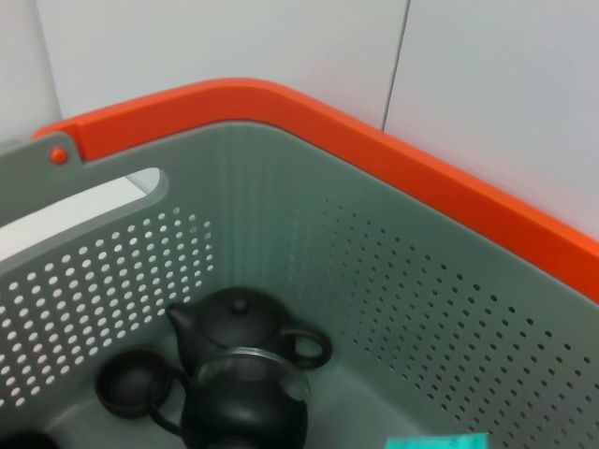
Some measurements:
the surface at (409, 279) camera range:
334 millimeters
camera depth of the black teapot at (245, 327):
379 millimeters
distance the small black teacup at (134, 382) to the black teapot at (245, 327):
85 millimeters
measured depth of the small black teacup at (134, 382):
387 millimeters
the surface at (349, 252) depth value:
358 millimeters
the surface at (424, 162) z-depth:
293 millimeters
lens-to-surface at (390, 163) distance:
307 millimeters
